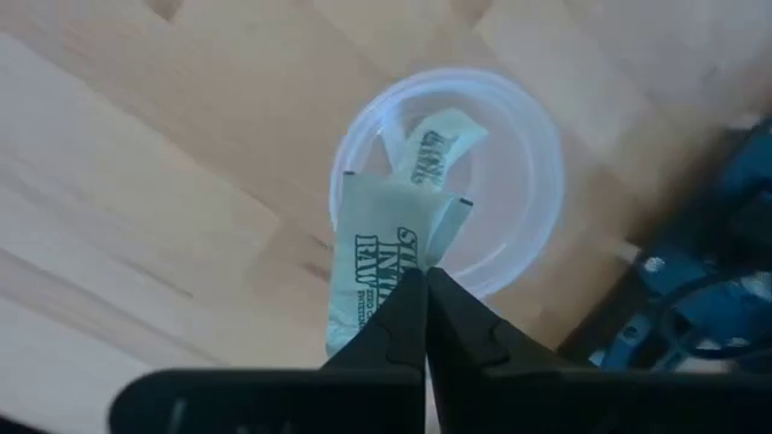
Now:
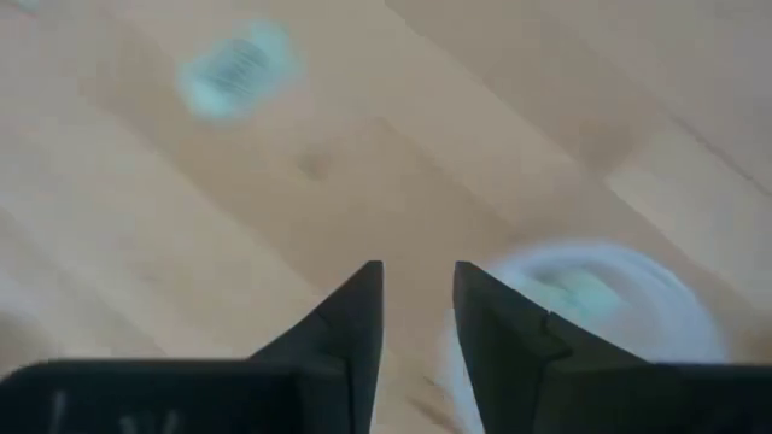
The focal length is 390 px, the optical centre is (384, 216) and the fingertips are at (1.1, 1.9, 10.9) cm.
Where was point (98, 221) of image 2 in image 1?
out of view
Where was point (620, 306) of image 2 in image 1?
[486, 139]
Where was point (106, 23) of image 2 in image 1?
out of view
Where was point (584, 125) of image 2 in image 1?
out of view
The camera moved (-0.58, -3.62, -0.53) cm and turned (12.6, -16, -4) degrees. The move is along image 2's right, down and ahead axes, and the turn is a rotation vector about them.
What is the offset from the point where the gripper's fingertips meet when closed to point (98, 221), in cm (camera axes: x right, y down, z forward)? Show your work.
In image 1: out of view, so can't triangulate
Estimated depth ≈ 23.9 cm
Right of the camera ≈ -17.7 cm
Down from the camera ≈ 0.3 cm
Offset = (right, down, depth) - fingertips = (-17.7, 0.3, 23.9) - (1.1, 1.9, 10.9) = (-18.8, -1.6, 13.0) cm
If I closed now, would that point be between the fingertips? no
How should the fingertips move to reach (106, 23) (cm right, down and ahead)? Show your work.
In image 1: out of view, so can't triangulate
Estimated depth ≈ 22.7 cm
Right of the camera ≈ -16.4 cm
Down from the camera ≈ -11.4 cm
Offset = (right, down, depth) - fingertips = (-16.4, -11.4, 22.7) - (1.1, 1.9, 10.9) = (-17.5, -13.3, 11.8) cm
If I closed now, would that point be between the fingertips? no
